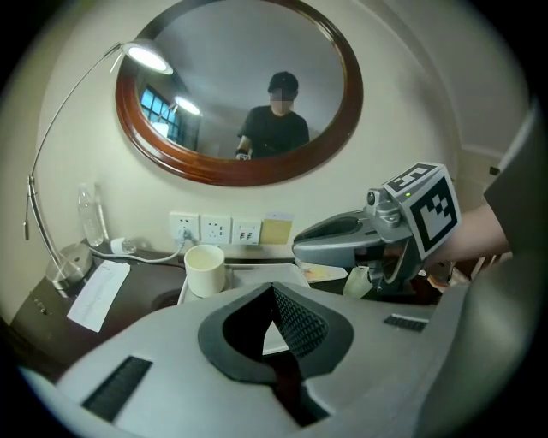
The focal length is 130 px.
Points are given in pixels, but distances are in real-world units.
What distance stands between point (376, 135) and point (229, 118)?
550 millimetres

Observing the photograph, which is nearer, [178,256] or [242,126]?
[242,126]

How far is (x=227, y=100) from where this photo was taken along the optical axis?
25.3 centimetres

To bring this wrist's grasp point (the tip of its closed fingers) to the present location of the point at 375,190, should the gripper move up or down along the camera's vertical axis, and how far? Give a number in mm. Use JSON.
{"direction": "up", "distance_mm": 86}

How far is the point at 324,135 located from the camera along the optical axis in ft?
1.091

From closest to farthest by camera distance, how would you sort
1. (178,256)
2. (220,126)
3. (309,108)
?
(220,126) → (309,108) → (178,256)

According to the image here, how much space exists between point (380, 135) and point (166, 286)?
89.9 centimetres

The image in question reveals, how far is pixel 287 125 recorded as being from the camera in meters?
0.307

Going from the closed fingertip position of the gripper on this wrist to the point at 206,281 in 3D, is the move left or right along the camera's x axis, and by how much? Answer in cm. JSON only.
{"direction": "left", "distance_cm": 13.6}

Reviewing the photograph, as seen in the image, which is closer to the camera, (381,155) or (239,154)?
(239,154)

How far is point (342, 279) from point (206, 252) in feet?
1.470

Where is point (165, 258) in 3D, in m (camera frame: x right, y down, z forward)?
(-0.311, 0.126, 0.310)

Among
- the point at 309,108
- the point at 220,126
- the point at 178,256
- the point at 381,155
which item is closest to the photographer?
the point at 220,126

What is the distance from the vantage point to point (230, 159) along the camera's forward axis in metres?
0.305

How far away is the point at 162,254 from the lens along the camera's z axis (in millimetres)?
345

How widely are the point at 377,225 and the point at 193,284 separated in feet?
1.065

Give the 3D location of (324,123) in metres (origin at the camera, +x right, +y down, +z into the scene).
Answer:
(0.160, -0.281, 0.324)

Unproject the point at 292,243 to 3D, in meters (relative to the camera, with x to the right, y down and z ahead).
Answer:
(0.080, 0.101, 0.472)

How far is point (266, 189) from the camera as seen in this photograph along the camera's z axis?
0.376m

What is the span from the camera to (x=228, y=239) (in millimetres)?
397

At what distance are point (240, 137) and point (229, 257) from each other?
376mm

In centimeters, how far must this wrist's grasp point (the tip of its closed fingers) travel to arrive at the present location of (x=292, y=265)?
31.2

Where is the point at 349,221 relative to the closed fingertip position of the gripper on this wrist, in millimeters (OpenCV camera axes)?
(106, -47, 59)

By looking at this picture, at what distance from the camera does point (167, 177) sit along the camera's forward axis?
0.961 ft

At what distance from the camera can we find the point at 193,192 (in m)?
0.327

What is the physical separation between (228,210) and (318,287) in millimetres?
362

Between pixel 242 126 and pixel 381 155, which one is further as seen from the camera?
pixel 381 155
